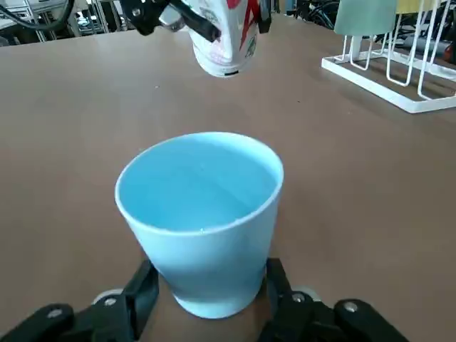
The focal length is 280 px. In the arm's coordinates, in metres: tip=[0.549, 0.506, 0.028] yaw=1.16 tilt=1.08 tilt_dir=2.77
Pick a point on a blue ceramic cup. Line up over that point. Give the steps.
Blue ceramic cup: pixel (197, 197)
Going straight down, the gripper lands at: (218, 292)
Gap right in the image ≈ -0.010 m
Gap up in the image ≈ 0.036 m
Image right, in the arm's axes = (cos(yaw), sin(yaw)) = (cos(1.16), sin(1.16)) = (0.399, 0.917)
Image up, in the arm's axes = (-sin(yaw), cos(yaw)) = (-0.917, 0.399)
Move = gap right × image right + gap up × image up = -0.010 × (0.399, 0.917) + 0.036 × (-0.917, 0.399) = (-0.037, 0.005) m
Goal = tip + move = (0.549, 0.506) + (-0.037, 0.005) = (0.512, 0.511) m
Length of the move = √((-0.037)² + 0.005²) = 0.037 m
Lined up already (within 0.02 m)? 0.037 ≥ 0.02, so no
